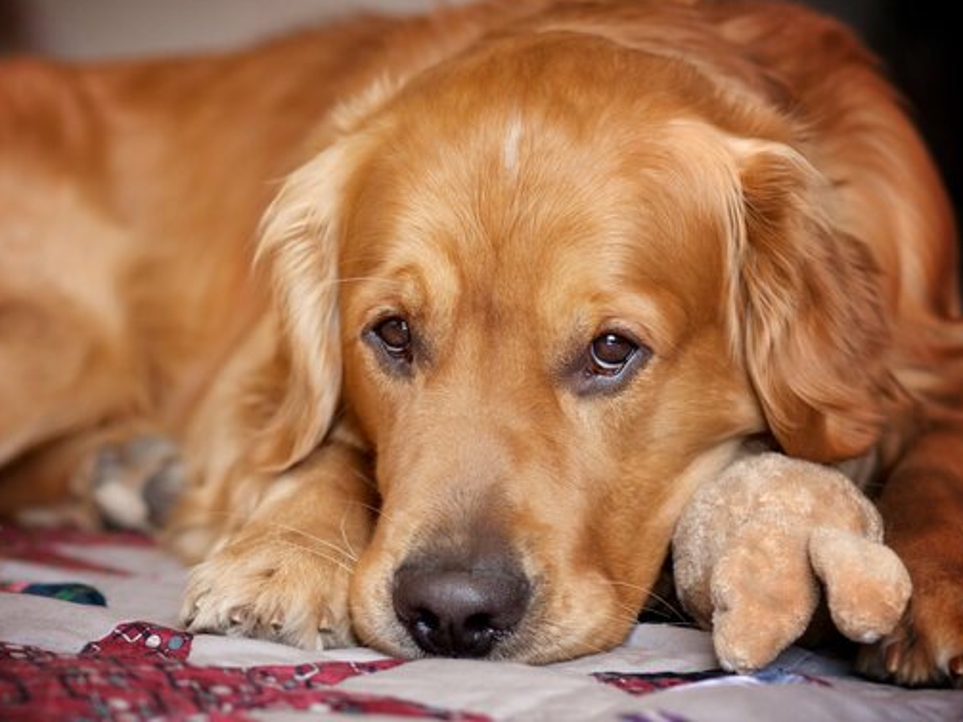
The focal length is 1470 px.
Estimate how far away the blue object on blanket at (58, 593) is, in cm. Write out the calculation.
Opposite edges: (23, 587), (107, 600)
True span: about 16.6 cm
Span in pixels = sqrt((107 - 23)^2 + (600 - 587)^2) = 85 px
Depth = focal length * true span / span in pixels = 1470 * 16.6 / 85 = 287.1 cm
